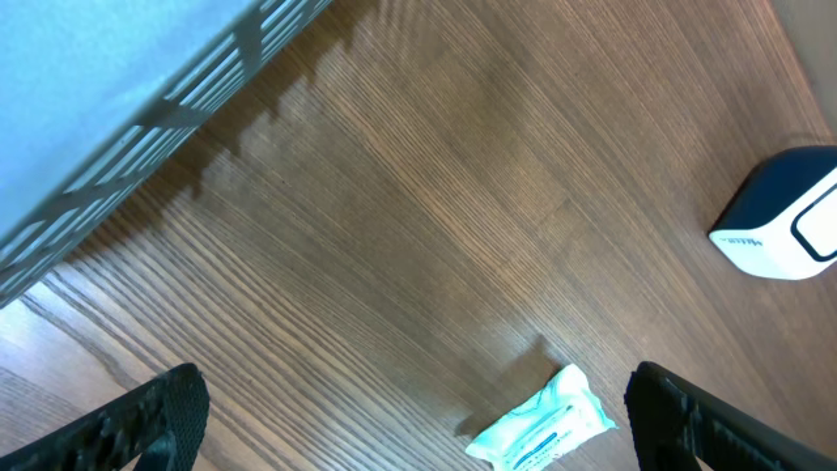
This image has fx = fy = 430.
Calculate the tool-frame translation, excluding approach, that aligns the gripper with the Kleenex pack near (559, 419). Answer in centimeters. Right: 12.8 cm, down: 25.1 cm.
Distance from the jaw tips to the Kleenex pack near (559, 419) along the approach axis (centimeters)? 20.5 cm.
